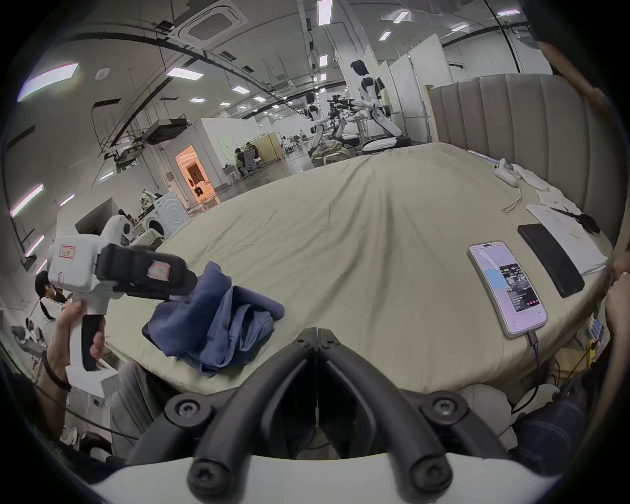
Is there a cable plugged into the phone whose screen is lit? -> Yes, a dark cable is plugged into the end of the phone.
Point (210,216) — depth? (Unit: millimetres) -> ~992 mm
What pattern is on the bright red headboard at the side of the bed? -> The headboard is grey, not red, with vertical channels.
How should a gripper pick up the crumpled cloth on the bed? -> Pinch a raised fold and lift gently.
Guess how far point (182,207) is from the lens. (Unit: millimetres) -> ~2573 mm
